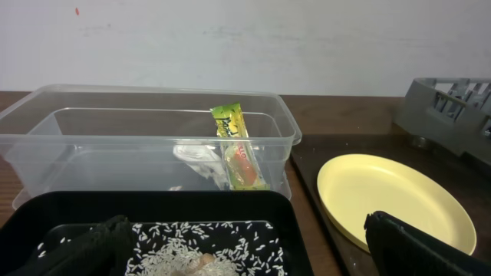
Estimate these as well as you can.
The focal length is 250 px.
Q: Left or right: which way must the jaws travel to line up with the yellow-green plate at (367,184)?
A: Should be right.
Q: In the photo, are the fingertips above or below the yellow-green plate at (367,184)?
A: In the photo, the fingertips are below the yellow-green plate at (367,184).
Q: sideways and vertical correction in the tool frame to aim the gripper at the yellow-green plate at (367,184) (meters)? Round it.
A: Shift 0.18 m to the right and 0.15 m down.
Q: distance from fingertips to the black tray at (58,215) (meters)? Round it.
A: About 0.26 m from the black tray at (58,215).
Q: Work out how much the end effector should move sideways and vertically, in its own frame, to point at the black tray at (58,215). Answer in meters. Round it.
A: To center the black tray at (58,215) on the tool axis, the gripper moves 0.20 m to the left and 0.11 m down.
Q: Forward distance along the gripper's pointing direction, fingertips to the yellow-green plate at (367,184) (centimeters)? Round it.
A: Close to 23 cm.
